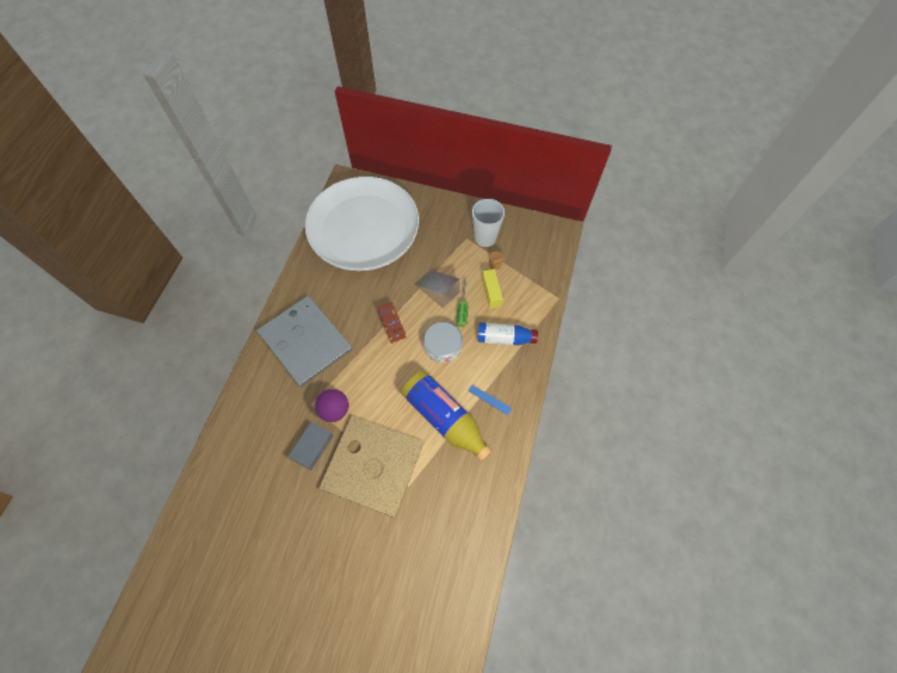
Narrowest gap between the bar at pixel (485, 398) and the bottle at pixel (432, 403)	4.8 cm
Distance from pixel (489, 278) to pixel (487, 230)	10.8 cm
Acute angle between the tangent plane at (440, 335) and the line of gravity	90°
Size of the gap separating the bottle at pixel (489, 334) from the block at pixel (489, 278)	4.8 cm
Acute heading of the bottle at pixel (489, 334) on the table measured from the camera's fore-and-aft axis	86°
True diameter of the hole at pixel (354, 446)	2.6 cm
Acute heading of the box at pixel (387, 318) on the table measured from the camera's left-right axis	67°
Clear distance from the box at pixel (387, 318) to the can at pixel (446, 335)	3.9 cm
